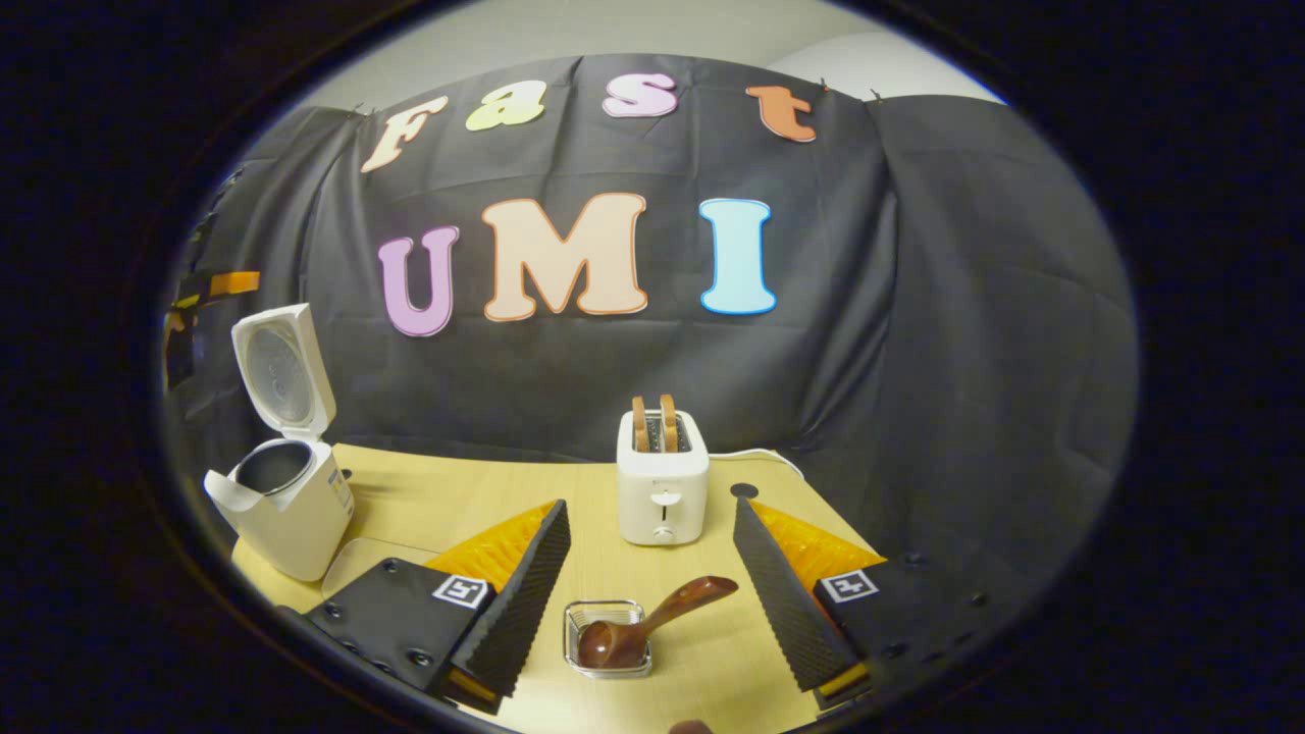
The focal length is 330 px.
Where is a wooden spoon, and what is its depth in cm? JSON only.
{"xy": [695, 594], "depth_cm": 17.0}
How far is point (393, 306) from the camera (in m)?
0.639
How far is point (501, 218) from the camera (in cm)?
60.5
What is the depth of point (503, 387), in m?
0.714
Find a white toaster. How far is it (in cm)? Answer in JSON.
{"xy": [659, 475], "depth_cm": 37.7}
